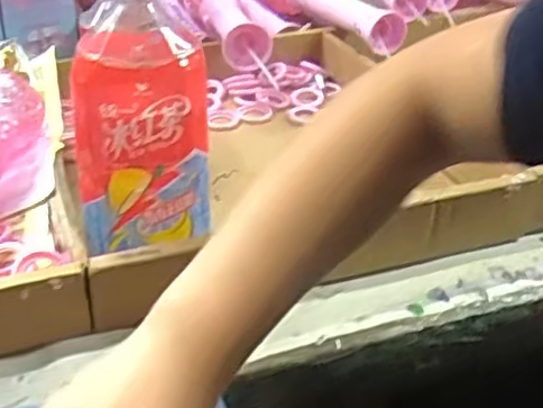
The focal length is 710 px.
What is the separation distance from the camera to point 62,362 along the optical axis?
45.0 centimetres

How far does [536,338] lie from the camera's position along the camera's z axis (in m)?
0.556

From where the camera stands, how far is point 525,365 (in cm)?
58.0

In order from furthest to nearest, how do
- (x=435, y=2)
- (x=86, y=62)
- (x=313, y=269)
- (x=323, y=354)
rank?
(x=435, y=2)
(x=323, y=354)
(x=86, y=62)
(x=313, y=269)

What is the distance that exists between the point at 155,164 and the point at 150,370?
0.166 meters

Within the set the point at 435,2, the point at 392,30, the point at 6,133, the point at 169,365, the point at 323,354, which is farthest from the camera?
the point at 435,2

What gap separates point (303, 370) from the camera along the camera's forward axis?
0.470m

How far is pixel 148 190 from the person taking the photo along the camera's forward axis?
0.473 m

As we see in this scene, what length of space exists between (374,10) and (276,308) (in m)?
0.522

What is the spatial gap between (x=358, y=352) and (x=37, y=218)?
0.247 m

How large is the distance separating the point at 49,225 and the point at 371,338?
24.3cm

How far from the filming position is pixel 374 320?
49.5 cm

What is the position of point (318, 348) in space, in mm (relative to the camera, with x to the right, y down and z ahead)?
(29, 93, 474)

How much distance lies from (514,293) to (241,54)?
35.4 centimetres

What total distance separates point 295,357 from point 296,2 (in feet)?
1.863

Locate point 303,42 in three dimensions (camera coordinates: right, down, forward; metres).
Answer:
(0.037, -0.189, 0.826)

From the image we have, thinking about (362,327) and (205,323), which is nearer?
(205,323)

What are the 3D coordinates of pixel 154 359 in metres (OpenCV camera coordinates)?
(-0.056, 0.073, 0.339)

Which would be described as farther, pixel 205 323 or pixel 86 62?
pixel 86 62

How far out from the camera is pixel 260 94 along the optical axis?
0.781 m

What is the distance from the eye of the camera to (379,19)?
2.542 ft

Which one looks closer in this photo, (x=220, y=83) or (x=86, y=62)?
(x=86, y=62)

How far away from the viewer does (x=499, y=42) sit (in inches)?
13.89
